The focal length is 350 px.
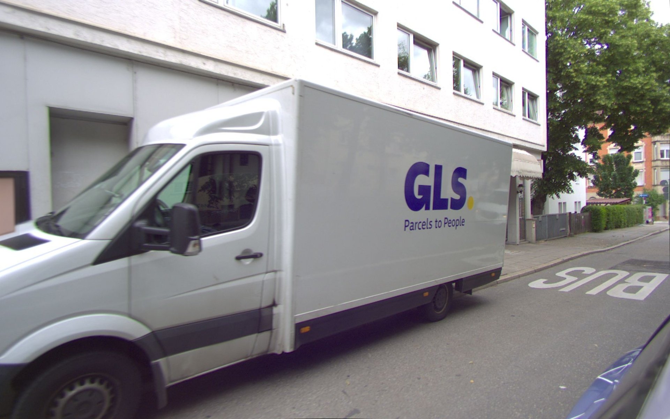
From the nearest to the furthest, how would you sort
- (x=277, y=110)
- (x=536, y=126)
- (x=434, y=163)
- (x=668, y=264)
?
(x=277, y=110), (x=434, y=163), (x=668, y=264), (x=536, y=126)

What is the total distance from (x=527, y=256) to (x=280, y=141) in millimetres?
10213

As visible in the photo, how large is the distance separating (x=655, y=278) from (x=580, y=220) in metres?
15.3

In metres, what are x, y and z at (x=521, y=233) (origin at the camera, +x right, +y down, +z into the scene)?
(7.93, 1.13, 14.36)

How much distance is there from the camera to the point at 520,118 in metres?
14.3

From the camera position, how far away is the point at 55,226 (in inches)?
95.4

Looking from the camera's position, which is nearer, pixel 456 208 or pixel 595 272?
pixel 456 208

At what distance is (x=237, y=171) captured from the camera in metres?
2.89

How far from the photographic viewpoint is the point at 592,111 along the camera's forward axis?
18.4 meters

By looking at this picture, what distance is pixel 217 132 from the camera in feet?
9.29

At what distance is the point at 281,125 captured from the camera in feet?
10.6

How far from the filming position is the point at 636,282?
7291mm

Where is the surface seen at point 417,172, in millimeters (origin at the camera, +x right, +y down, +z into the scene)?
(1063, -389, 4229)

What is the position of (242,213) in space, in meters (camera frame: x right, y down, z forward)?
(-0.75, 0.07, 2.97)

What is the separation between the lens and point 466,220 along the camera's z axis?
5110mm

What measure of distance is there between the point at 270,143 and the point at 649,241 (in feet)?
70.9

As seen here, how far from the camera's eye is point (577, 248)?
12942mm

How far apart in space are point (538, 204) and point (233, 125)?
941 inches

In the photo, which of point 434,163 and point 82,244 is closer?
point 82,244

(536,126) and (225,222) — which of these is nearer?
(225,222)

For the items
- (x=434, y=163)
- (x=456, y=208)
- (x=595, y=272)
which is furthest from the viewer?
(x=595, y=272)

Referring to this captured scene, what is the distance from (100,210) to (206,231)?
71 centimetres

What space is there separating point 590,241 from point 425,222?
16.1 metres
